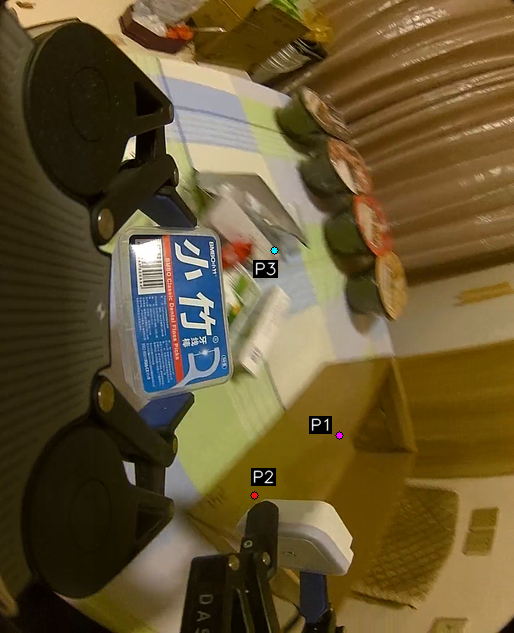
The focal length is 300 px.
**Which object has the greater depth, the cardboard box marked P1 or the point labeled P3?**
the point labeled P3

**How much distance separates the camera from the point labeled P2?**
9.9 inches

